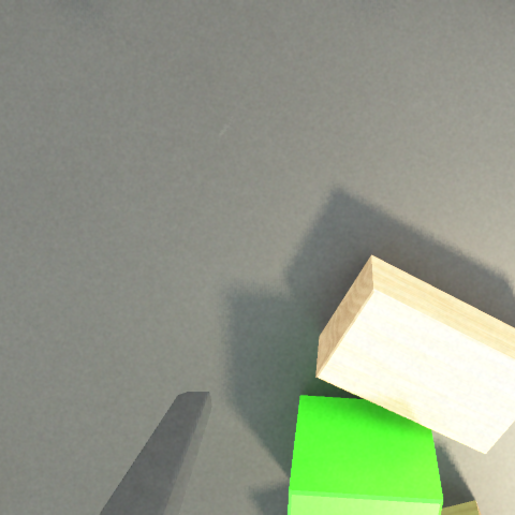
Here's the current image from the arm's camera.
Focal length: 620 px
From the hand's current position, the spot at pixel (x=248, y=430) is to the left.
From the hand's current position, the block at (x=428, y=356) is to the right.
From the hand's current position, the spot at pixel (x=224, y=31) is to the left.
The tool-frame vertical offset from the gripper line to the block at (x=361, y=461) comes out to 5.9 cm down.
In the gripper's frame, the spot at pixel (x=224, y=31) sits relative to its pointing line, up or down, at 7.0 cm up.
